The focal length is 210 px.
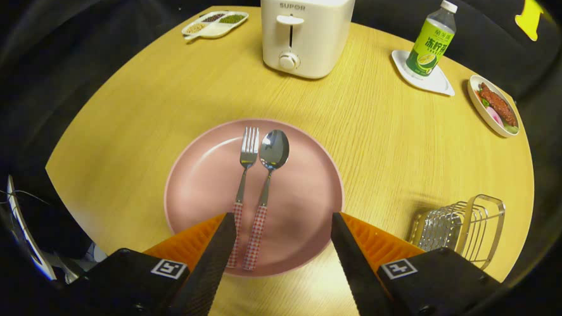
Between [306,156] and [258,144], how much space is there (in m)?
0.062

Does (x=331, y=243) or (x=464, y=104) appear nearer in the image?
(x=331, y=243)

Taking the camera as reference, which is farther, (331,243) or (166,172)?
(166,172)

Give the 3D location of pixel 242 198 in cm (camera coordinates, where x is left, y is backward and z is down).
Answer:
(4.3, -22.7, 5.3)

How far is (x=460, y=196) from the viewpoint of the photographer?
22.1cm

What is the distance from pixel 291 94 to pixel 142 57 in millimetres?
415

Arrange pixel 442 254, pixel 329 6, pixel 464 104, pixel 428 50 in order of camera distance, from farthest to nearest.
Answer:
1. pixel 464 104
2. pixel 428 50
3. pixel 329 6
4. pixel 442 254

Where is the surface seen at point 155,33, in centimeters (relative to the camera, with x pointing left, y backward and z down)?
(61.0, -67.4, -64.9)

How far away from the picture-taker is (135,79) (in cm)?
33.9

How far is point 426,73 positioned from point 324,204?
14.18 inches

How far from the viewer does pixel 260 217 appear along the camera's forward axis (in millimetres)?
218

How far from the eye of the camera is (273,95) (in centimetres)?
30.7

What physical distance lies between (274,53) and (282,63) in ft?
0.080

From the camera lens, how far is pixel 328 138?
0.271m

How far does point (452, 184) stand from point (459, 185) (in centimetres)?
1.7

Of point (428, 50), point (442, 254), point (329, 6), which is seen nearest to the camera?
point (442, 254)

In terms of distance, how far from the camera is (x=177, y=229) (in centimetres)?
19.6

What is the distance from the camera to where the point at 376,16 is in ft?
1.474

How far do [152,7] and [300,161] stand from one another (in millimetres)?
1005

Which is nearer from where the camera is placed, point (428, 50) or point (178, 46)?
point (428, 50)

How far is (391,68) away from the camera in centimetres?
35.1

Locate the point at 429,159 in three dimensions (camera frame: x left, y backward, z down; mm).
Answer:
(-220, -252, 8)

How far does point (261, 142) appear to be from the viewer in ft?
0.847
